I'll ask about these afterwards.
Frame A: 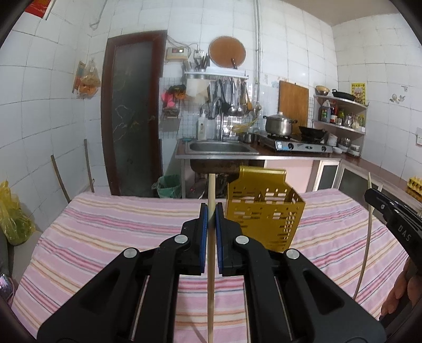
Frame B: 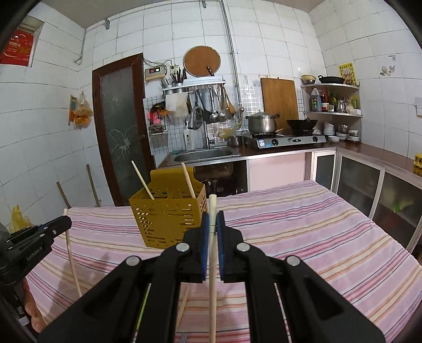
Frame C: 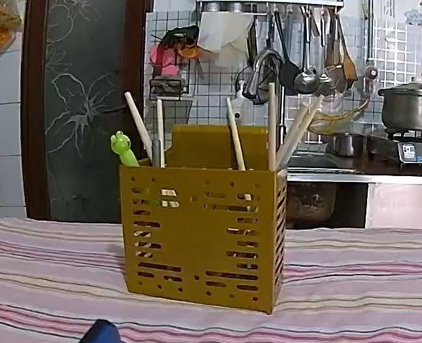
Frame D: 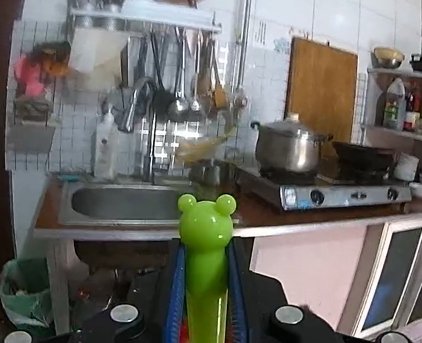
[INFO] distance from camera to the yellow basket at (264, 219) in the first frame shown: 0.28 metres
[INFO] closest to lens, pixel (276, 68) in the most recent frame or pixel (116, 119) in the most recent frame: pixel (116, 119) in the most recent frame
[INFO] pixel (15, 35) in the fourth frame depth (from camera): 1.11 metres
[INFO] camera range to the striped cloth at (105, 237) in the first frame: 0.30 metres
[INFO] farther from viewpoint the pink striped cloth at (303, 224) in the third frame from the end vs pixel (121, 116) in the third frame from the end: pixel (121, 116) in the third frame from the end
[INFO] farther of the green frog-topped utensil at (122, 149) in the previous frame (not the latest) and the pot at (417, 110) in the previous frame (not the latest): the pot
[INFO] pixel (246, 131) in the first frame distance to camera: 1.56 metres
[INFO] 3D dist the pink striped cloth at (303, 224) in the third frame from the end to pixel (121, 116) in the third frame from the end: 1.79 metres
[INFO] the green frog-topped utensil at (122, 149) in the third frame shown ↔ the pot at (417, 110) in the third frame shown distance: 1.17 metres
